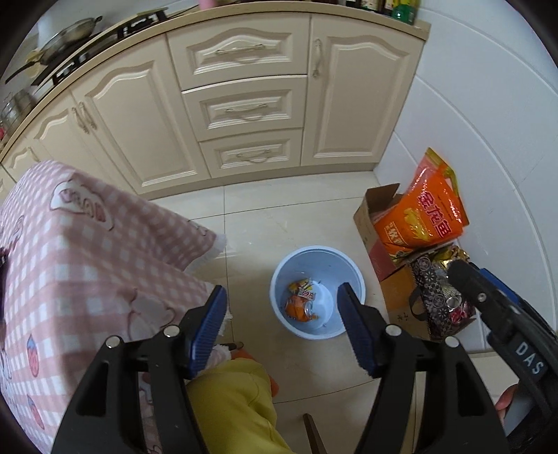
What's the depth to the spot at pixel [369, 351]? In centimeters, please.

6.7

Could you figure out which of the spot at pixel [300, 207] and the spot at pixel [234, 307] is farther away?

spot at pixel [300, 207]

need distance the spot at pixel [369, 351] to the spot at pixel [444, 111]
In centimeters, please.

76.4

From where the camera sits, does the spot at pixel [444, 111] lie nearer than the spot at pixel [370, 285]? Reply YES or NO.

YES.

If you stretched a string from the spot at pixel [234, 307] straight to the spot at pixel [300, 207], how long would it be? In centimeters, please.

50.5

